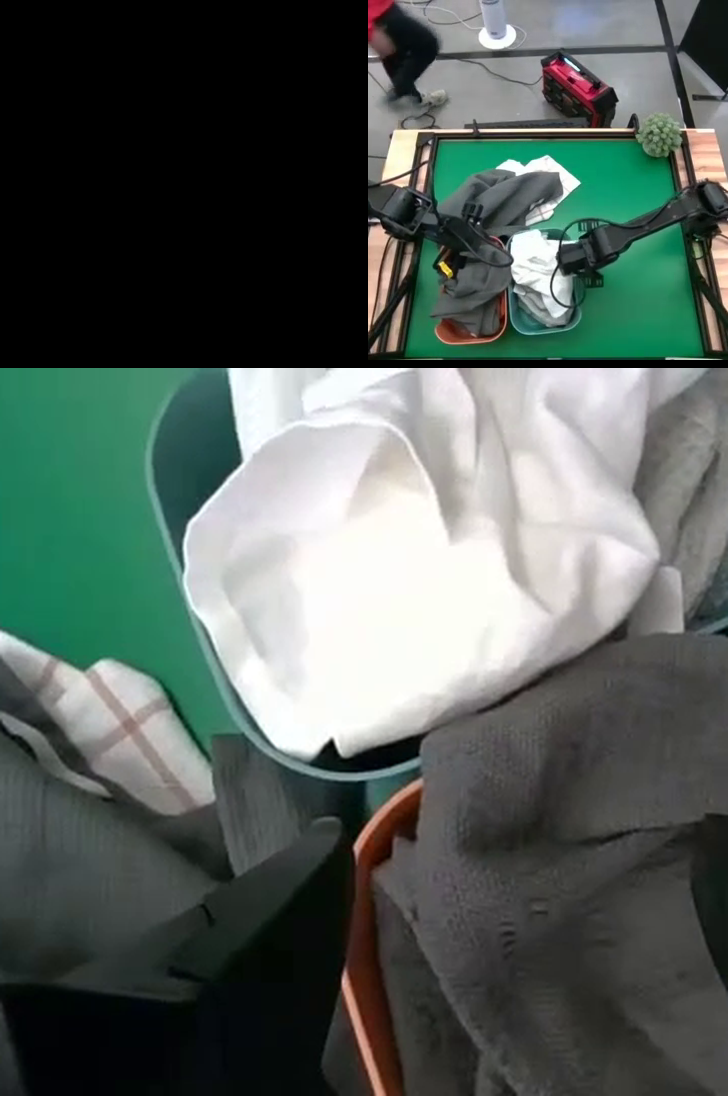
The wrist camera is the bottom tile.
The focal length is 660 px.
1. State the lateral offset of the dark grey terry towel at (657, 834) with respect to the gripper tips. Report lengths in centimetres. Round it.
right: 5 centimetres
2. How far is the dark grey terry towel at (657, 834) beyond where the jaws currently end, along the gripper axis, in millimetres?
75 millimetres
